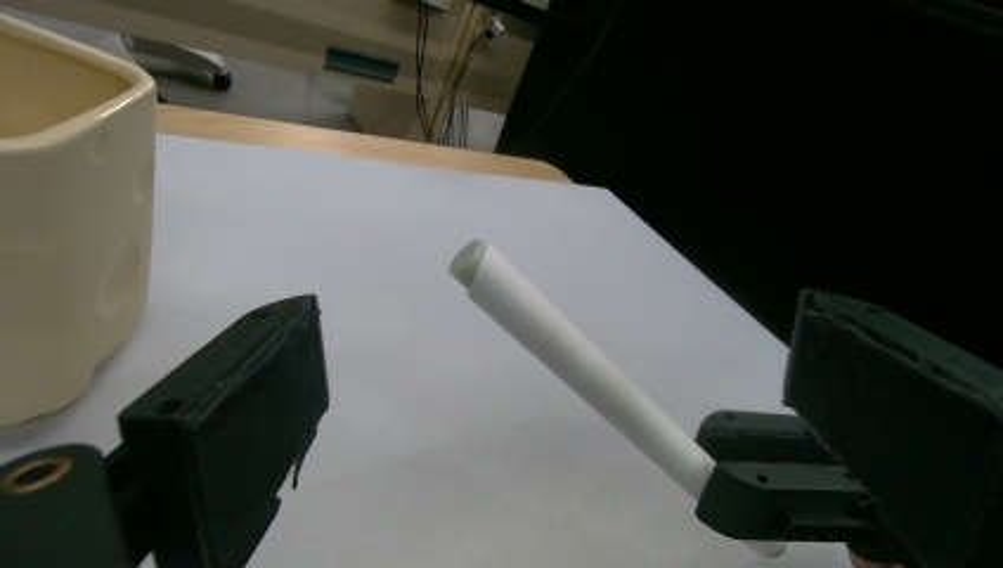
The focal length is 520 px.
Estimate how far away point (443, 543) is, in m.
0.204
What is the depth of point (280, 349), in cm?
7.5
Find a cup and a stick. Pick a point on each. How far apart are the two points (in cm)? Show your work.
Cup: at (65, 214), depth ≈ 13.8 cm
Stick: at (557, 339), depth ≈ 12.4 cm
Gap in the image plane ≈ 13.6 cm
Depth gap = 13.8 - 12.4 = 1.4 cm
Straight-line distance = √(gap in the image plane² + depth gap²) = √(13.6² + 1.4²) = 13.7 cm
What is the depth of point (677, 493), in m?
0.277
